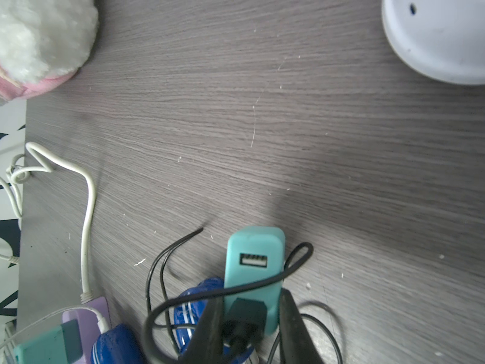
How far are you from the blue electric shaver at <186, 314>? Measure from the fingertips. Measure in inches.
3.6 inches
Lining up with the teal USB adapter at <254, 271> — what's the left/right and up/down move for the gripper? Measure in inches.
Left: 0.1 inches, up: 0.6 inches
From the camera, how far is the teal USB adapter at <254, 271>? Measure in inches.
3.6 inches
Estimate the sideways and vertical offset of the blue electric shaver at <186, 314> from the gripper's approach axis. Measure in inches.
Left: 2.2 inches, down: 2.5 inches
